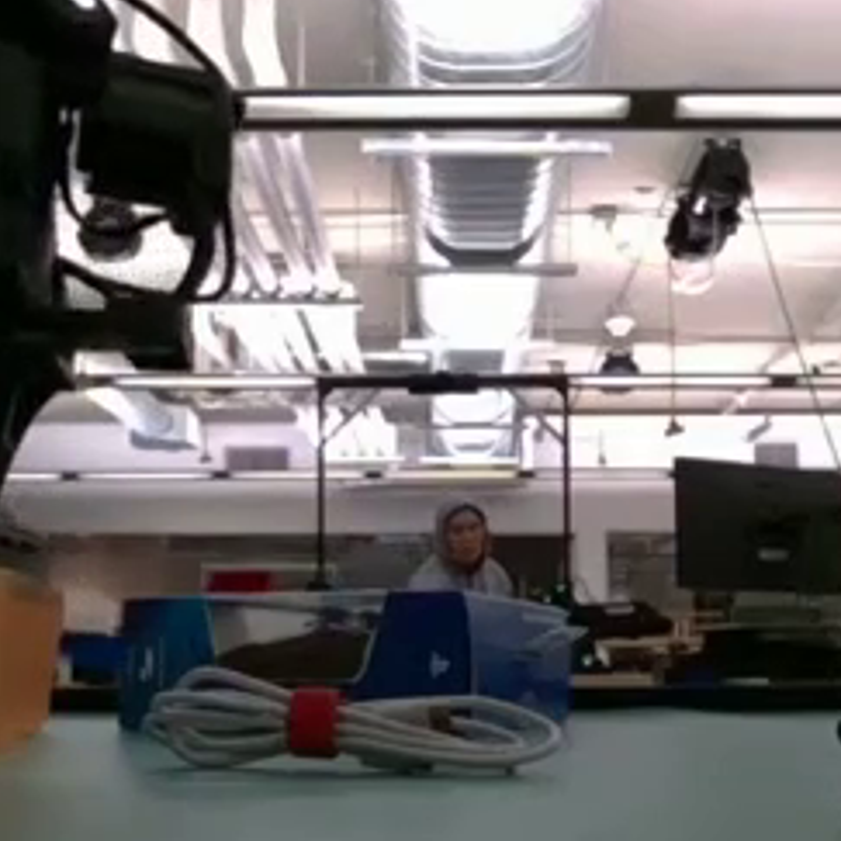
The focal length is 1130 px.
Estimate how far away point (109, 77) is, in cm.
50.6
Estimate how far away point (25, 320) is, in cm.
48.2
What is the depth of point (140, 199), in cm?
52.9
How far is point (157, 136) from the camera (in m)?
0.510
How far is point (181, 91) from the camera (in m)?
0.522
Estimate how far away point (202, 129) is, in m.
0.518
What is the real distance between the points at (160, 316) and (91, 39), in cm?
13.5
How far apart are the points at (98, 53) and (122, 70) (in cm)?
1.5
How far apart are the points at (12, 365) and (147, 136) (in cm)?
12.4
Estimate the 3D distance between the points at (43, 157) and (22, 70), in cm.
3.6
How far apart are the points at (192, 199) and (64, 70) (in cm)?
7.6
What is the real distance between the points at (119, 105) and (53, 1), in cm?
4.8
